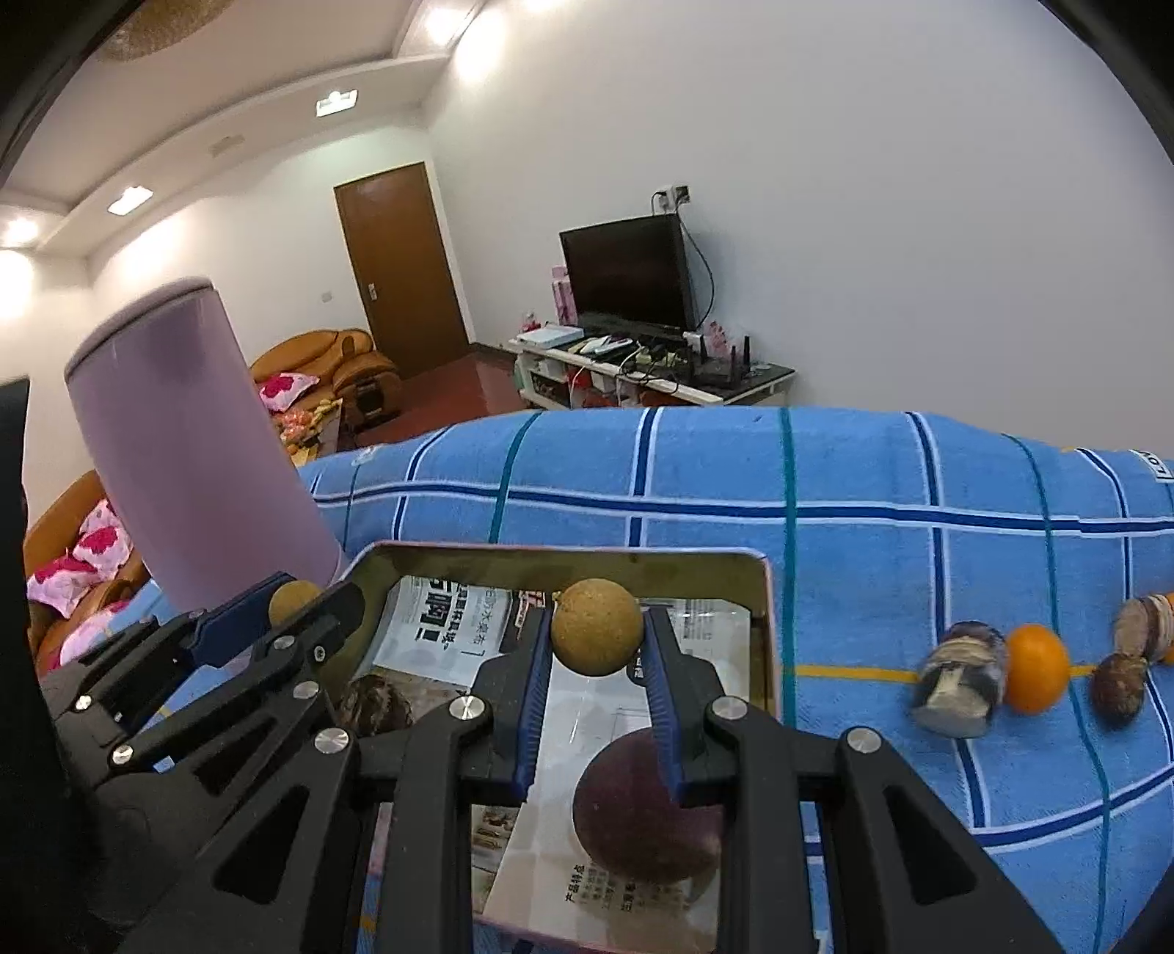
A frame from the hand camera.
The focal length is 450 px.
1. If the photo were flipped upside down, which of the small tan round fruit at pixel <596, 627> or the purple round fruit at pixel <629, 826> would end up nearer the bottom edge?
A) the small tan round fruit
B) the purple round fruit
A
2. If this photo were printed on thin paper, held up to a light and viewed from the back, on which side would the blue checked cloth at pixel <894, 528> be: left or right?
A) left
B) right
A
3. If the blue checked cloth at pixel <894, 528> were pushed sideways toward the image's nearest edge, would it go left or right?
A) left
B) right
B
